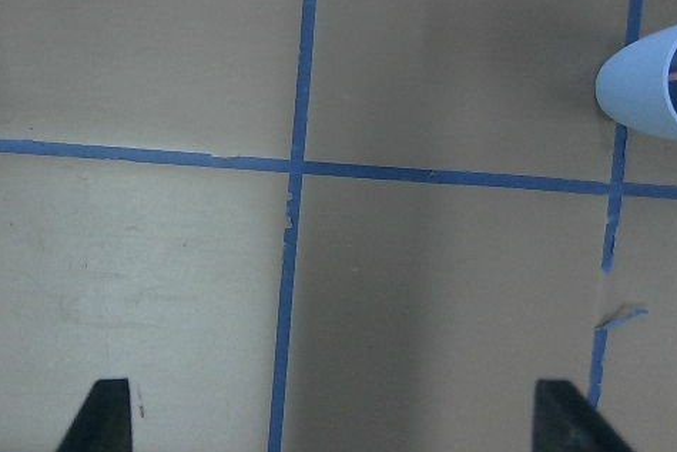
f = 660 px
> With depth held fixed, what translation aligns the gripper with the cup @ (663,84)? Report lengths in m. Number only. Count right and down as positive.
+0.213, -0.074
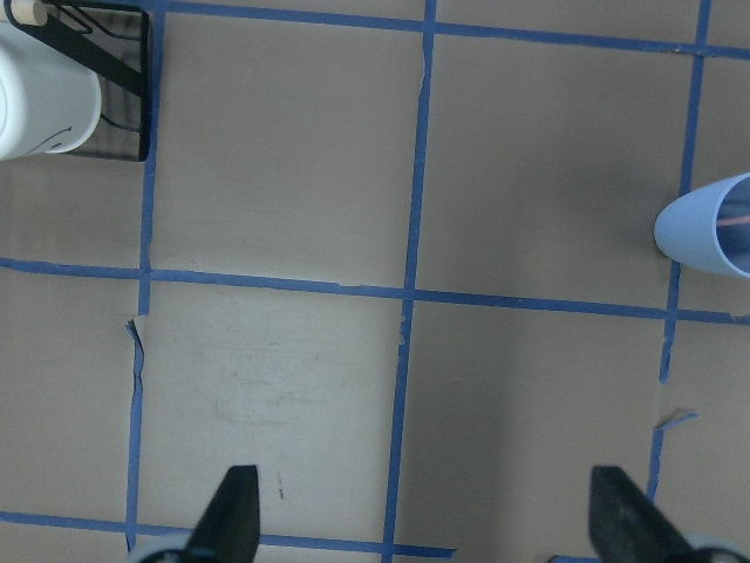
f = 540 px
> With depth held fixed, what translation aligns the gripper with the cup @ (701,229)? Report lengths in m. Number only. Use signs: + is right and down.
+0.226, -0.070
